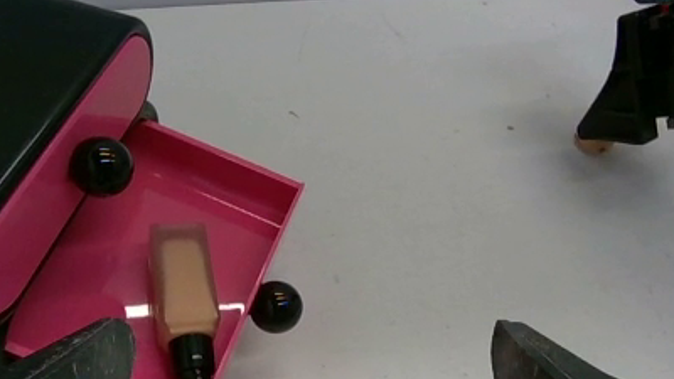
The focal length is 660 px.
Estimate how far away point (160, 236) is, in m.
0.376
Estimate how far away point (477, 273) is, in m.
0.517
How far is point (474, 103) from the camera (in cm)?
64.0
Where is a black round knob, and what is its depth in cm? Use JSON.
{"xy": [280, 305], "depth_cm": 37.0}
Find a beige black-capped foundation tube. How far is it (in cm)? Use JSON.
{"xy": [182, 278], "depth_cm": 36.1}
